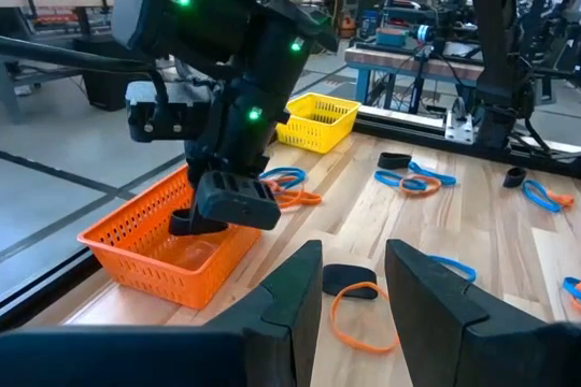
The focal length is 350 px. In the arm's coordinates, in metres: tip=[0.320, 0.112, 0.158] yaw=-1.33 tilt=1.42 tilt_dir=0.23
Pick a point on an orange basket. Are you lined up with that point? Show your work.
Orange basket: pixel (186, 273)
Going straight down, the gripper lands: below the picture
Offset right in the picture ≈ -0.105 m
Offset up in the picture ≈ 0.109 m
Picture right, in the arm's axes = (cos(yaw), sin(yaw)) = (cos(-1.33), sin(-1.33)) = (0.238, -0.971)
Picture up, in the arm's axes = (-sin(yaw), cos(yaw)) = (0.971, 0.238)
Move = offset right × picture right + offset up × picture up = -0.105 × (0.238, -0.971) + 0.109 × (0.971, 0.238) = (0.081, 0.128) m
New position = tip + move = (0.320, 0.112) + (0.081, 0.128) = (0.401, 0.240) m
Length of the move = √(0.081² + 0.128²) = 0.151 m
Lined up (within 0.02 m)? 0.151 ≥ 0.02, so no
